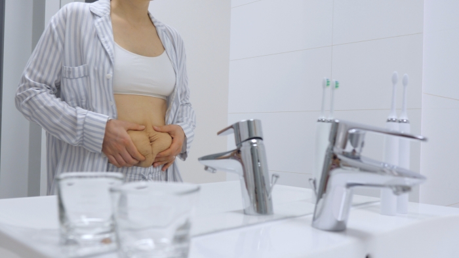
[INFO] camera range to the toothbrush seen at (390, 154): 37.5 in
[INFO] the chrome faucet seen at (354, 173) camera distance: 30.5 in
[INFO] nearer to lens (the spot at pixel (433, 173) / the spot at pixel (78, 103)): the spot at pixel (78, 103)
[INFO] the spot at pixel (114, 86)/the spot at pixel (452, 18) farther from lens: the spot at pixel (452, 18)
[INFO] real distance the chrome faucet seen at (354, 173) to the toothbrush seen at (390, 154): 8.0 in
